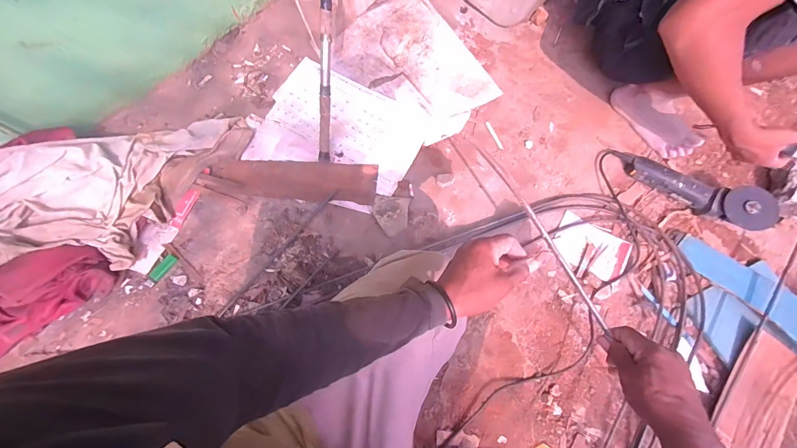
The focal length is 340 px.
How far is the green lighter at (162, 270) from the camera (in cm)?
77.3
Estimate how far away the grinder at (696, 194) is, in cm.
81.9
